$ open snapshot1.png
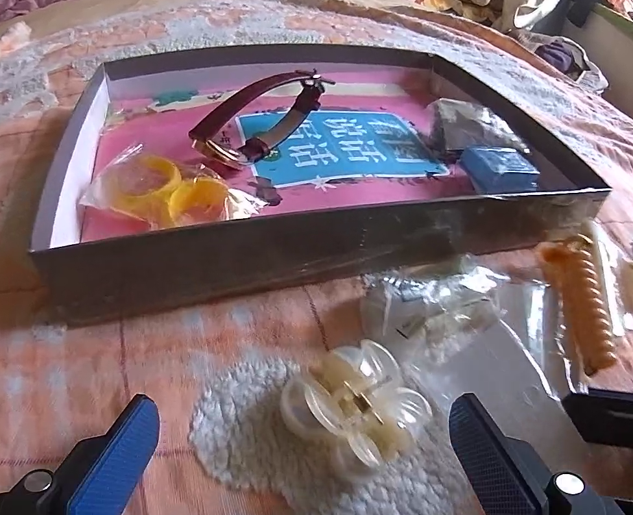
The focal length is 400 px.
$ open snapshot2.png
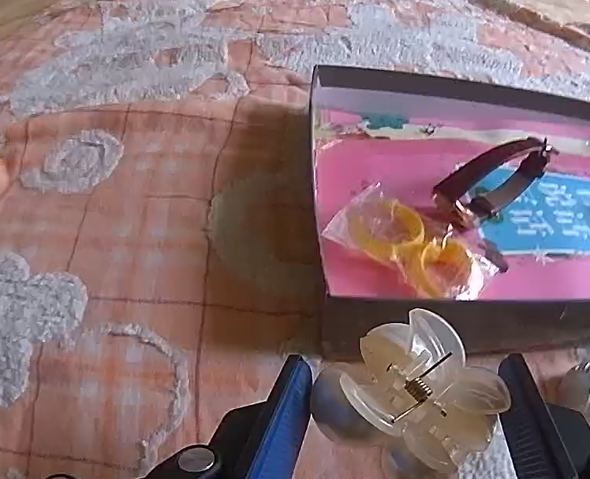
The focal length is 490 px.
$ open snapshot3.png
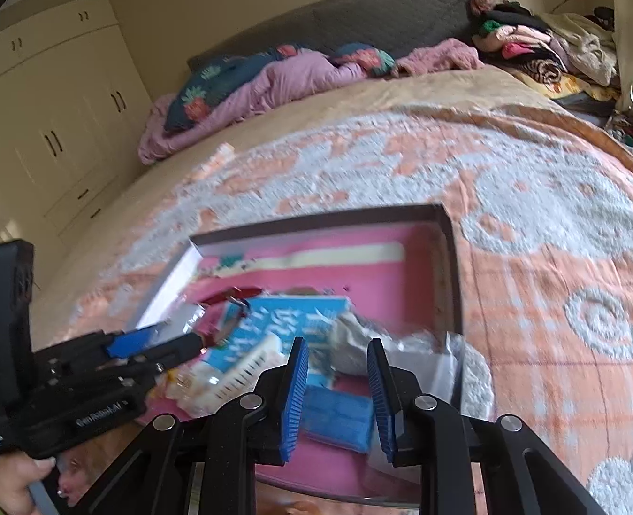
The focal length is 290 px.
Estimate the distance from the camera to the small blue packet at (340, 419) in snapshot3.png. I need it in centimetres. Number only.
13.6
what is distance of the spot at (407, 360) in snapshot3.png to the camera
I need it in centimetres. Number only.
13.7
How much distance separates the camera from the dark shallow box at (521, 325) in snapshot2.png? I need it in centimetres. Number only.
19.0
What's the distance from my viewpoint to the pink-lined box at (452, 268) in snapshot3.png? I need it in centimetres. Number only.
18.3
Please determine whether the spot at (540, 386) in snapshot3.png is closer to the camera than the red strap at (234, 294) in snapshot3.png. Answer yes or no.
yes
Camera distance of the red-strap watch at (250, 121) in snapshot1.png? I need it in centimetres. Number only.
25.3
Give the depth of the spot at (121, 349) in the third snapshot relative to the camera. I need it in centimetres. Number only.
17.0
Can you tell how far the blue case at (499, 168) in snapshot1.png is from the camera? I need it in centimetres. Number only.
20.8
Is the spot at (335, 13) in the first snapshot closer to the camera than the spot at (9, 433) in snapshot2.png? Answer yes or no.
no
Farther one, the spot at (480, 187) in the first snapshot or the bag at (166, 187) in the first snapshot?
spot at (480, 187) in the first snapshot
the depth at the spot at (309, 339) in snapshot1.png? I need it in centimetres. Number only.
14.9
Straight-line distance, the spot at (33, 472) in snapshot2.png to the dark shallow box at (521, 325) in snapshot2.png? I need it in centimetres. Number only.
21.6
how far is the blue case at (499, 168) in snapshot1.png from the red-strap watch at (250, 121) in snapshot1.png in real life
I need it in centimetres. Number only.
15.8
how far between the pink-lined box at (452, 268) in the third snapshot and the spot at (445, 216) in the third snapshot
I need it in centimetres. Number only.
5.6
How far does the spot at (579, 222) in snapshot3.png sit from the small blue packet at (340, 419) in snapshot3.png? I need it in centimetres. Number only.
28.5
